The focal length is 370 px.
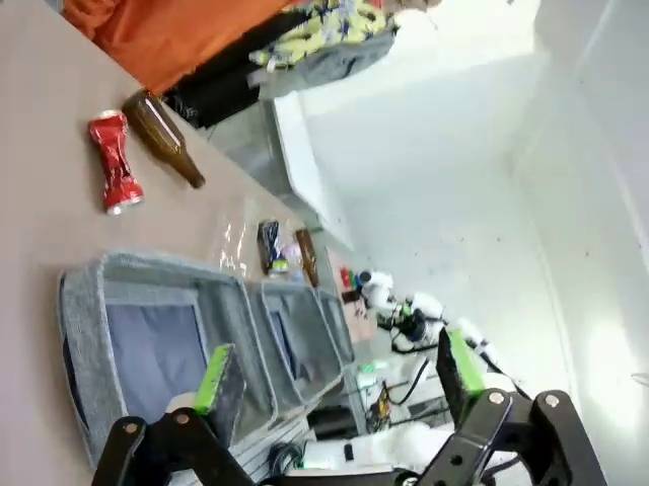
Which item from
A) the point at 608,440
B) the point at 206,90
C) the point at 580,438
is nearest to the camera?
the point at 580,438

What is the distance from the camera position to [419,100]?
249.2 centimetres

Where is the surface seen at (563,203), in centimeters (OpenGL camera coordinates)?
(189.4, 36.0, -248.0)

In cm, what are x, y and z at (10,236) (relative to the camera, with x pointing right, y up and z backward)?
(-28.5, 1.1, -24.7)

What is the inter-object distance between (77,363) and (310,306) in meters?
0.615

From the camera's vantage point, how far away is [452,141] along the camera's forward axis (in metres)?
2.936

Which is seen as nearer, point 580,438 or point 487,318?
point 580,438

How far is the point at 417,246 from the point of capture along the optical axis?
10.647 ft

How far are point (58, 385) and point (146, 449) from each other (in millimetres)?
258

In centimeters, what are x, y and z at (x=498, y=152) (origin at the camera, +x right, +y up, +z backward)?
(163.4, 90.3, -311.6)

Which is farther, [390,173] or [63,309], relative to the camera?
[390,173]

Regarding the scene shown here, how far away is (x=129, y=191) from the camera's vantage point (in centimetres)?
38.0

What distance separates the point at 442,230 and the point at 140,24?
3.040 meters

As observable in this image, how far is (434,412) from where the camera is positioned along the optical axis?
7.518 ft

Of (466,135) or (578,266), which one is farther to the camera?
(466,135)

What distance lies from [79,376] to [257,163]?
1.810 meters

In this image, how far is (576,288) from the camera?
2469 millimetres

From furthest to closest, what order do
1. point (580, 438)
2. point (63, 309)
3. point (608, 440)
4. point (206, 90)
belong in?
point (608, 440) > point (206, 90) > point (63, 309) > point (580, 438)

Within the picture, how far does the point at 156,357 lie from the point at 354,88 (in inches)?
92.40

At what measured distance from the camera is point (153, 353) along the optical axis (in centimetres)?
39.9

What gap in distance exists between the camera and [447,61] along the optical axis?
219.6 cm

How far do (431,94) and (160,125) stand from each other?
94.77 inches

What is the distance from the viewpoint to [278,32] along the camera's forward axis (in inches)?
49.04
